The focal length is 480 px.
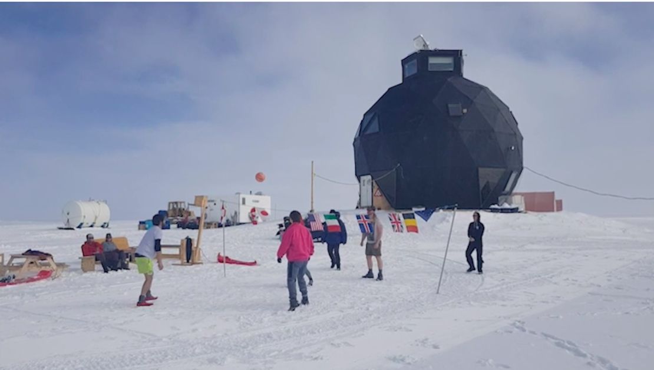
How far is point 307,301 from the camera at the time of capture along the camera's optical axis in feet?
24.5

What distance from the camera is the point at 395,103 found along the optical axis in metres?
29.0

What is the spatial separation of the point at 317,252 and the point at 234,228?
12.0 metres

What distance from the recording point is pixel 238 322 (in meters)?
6.36

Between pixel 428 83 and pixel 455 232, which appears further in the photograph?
pixel 428 83

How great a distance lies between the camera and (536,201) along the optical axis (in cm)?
3503

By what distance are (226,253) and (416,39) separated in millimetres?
22757

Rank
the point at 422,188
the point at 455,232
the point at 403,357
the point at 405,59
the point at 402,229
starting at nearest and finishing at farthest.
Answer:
1. the point at 403,357
2. the point at 402,229
3. the point at 455,232
4. the point at 422,188
5. the point at 405,59

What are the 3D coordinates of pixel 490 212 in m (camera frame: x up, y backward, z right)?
(-1.50, -25.69, 8.76)

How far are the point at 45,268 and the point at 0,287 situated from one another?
5.52 ft

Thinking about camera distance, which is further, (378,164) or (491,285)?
(378,164)

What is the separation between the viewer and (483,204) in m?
27.7

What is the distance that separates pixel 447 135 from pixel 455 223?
17.3ft

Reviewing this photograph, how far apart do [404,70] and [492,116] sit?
7658mm

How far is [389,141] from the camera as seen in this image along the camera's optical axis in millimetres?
28109

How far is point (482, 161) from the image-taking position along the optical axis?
2700 centimetres

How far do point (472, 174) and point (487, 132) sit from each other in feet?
8.64

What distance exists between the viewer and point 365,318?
6.46m

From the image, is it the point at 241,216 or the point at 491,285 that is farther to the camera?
the point at 241,216

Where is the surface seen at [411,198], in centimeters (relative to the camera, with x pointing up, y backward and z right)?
(-79, -2744, 484)

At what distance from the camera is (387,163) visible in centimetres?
2831

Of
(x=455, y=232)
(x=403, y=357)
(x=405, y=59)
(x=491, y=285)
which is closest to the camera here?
(x=403, y=357)

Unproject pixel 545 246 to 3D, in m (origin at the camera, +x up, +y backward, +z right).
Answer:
(-2.28, -17.80, 8.10)
